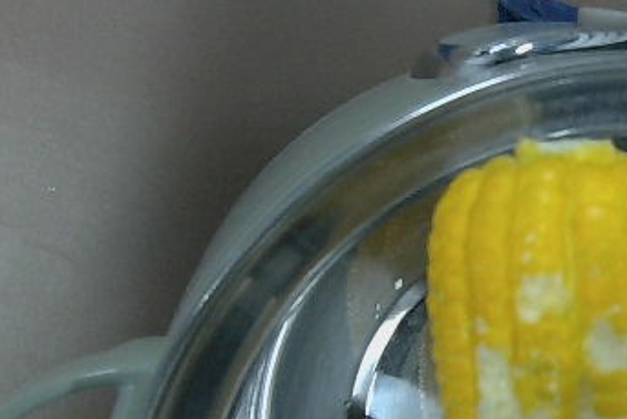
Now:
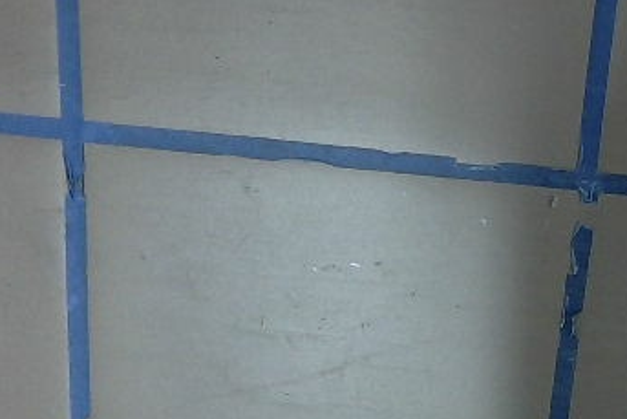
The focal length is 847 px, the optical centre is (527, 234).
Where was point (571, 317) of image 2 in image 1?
out of view
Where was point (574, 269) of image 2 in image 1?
out of view
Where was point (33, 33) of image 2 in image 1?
out of view
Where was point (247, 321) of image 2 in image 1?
out of view
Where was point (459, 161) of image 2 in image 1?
out of view
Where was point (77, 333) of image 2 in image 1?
out of view
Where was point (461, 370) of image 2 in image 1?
out of view
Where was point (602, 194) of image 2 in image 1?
out of view
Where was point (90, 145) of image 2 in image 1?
out of view
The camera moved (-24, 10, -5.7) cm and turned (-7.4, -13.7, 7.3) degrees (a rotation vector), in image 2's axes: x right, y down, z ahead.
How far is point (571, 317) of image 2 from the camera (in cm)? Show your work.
Match in image 1: out of view, so can't triangulate
Depth ≈ 41.4 cm
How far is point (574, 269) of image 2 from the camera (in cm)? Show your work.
Match in image 1: out of view, so can't triangulate
Depth ≈ 40.8 cm
